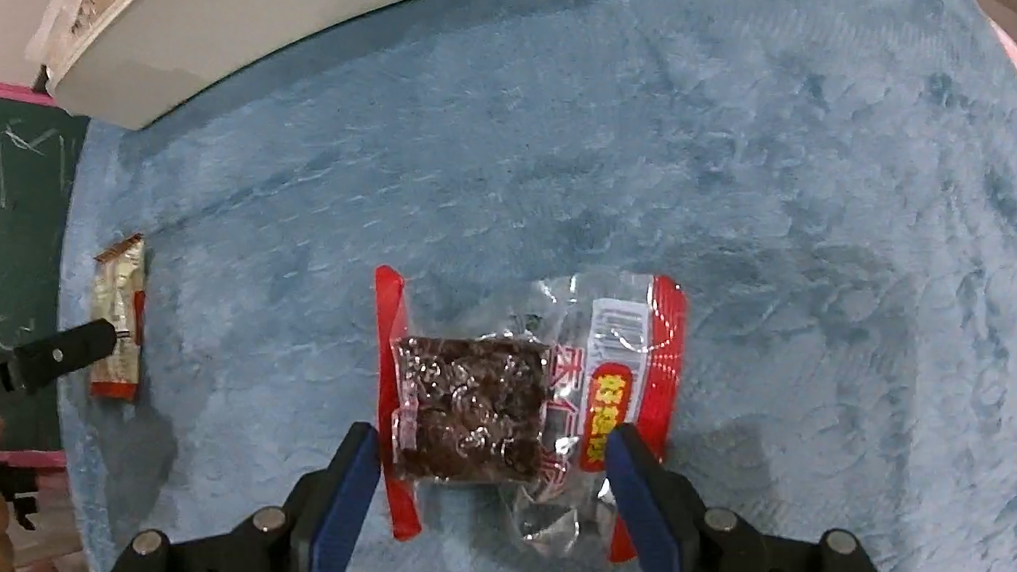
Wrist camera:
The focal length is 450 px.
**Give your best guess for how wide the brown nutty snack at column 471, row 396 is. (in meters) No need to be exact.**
About 0.04 meters

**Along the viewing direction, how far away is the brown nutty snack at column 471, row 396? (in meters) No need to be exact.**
About 0.12 meters

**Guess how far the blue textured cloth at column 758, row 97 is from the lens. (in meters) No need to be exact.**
About 0.12 meters

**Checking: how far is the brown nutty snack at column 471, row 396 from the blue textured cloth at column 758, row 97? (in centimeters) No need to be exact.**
About 14 centimeters

